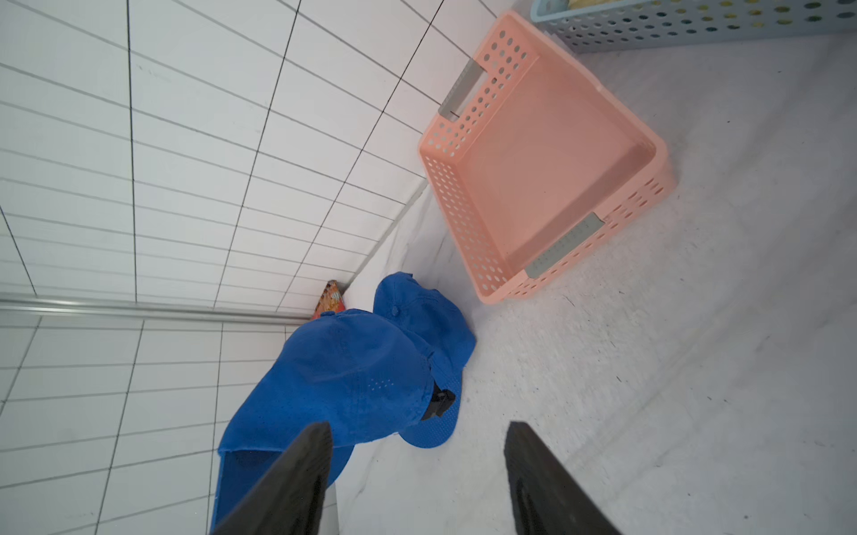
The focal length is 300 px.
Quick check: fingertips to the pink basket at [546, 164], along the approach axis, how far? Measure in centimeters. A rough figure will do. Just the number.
35
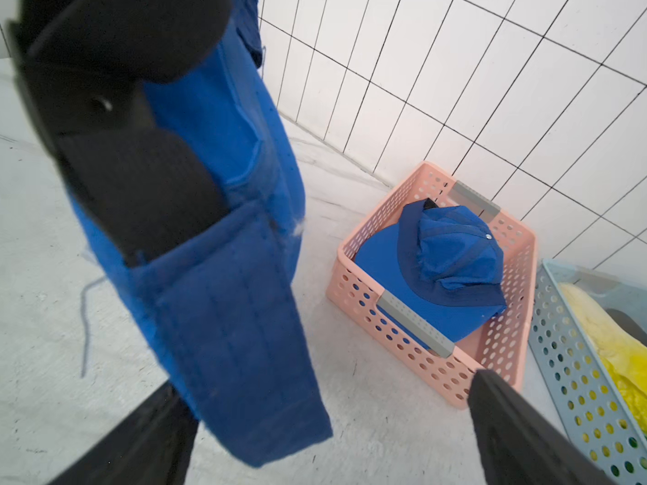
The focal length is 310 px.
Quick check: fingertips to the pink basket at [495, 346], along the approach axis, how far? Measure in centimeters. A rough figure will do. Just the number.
20
